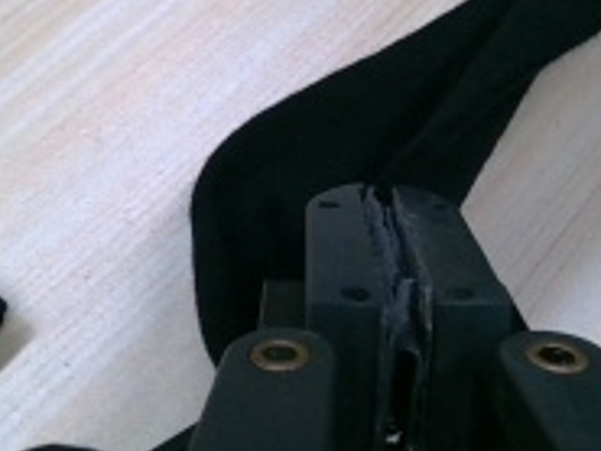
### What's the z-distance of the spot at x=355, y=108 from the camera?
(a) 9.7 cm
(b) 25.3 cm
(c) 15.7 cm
(c)

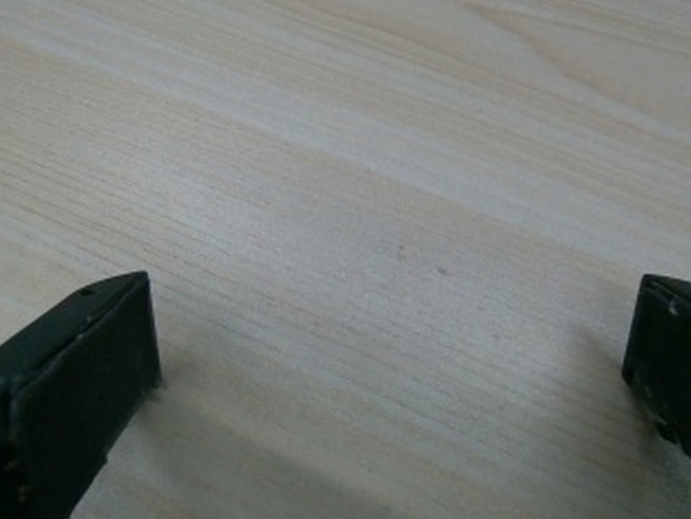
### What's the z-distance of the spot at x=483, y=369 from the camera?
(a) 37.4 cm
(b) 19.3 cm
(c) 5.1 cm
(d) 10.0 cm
(d)

